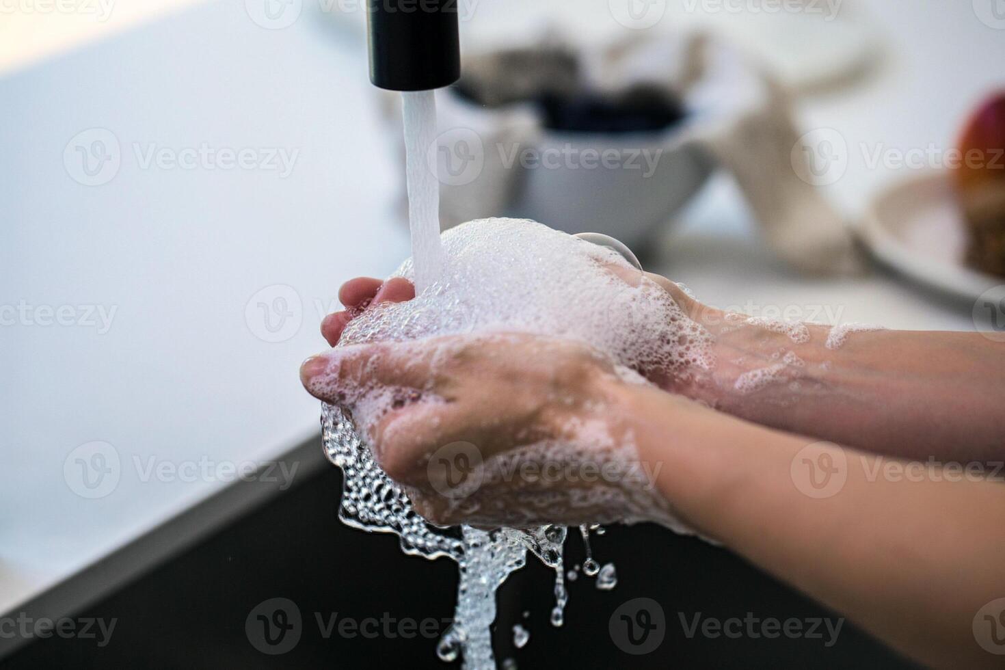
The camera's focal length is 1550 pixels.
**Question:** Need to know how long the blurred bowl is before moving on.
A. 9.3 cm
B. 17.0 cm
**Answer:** B.

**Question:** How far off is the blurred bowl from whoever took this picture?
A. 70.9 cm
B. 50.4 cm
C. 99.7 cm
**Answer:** C.

